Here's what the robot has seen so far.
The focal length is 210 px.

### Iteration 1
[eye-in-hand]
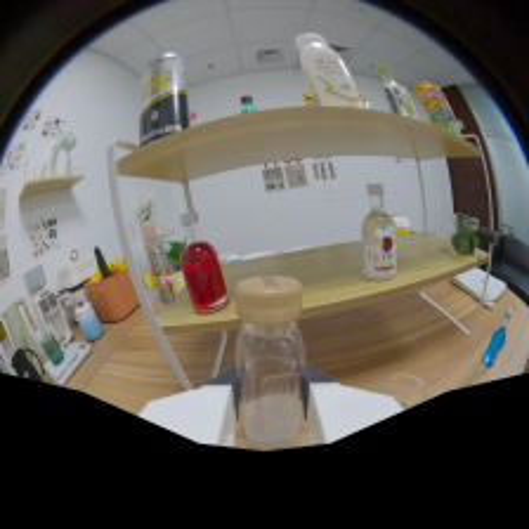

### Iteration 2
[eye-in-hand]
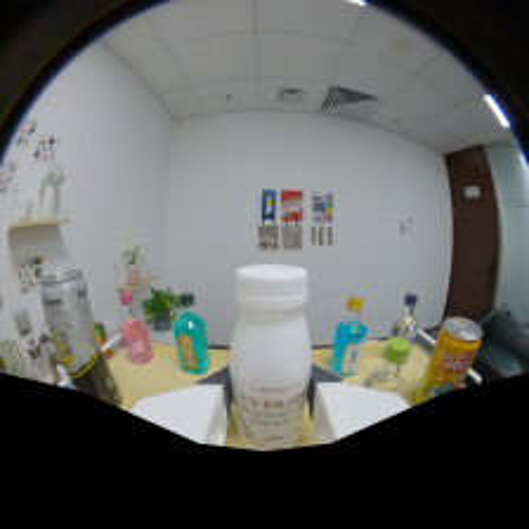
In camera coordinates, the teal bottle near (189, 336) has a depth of twenty-one centimetres.
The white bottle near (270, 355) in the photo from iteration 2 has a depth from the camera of ten centimetres.
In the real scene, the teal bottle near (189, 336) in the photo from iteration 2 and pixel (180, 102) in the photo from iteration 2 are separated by two hundred sixteen centimetres, point to point.
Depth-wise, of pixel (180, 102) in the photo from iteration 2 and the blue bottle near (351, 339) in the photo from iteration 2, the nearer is the blue bottle near (351, 339) in the photo from iteration 2.
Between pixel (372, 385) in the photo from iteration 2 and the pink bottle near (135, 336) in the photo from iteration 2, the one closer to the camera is pixel (372, 385) in the photo from iteration 2.
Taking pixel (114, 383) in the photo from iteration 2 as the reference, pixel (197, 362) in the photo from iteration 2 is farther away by eight centimetres.
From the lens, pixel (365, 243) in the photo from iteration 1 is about nineteen centimetres away.
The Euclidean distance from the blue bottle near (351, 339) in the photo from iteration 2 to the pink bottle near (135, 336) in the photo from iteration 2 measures twenty-seven centimetres.
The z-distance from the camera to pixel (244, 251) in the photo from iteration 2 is one hundred ninety-two centimetres.
